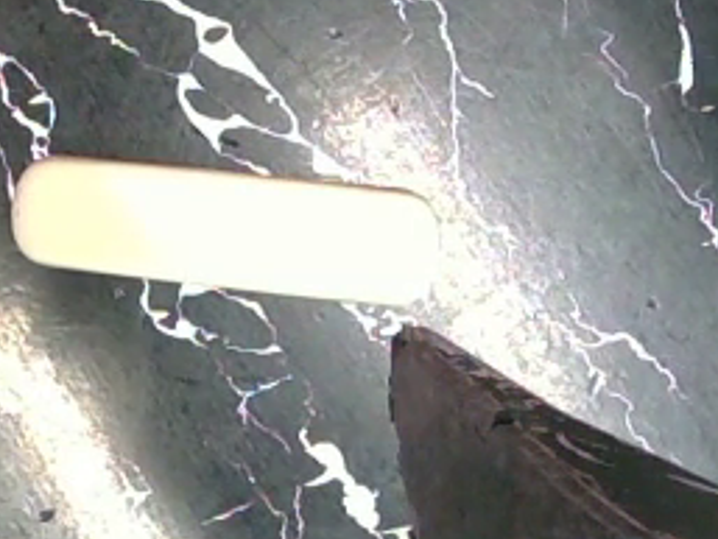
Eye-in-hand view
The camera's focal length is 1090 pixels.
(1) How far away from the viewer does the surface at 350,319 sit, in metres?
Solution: 0.316
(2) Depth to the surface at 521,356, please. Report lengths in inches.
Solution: 12.8
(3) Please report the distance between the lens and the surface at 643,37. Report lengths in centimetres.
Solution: 32.4
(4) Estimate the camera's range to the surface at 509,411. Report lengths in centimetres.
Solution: 11.4
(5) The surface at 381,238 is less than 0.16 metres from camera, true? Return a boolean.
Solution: false
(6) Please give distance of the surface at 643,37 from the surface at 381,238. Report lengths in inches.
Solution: 4.5
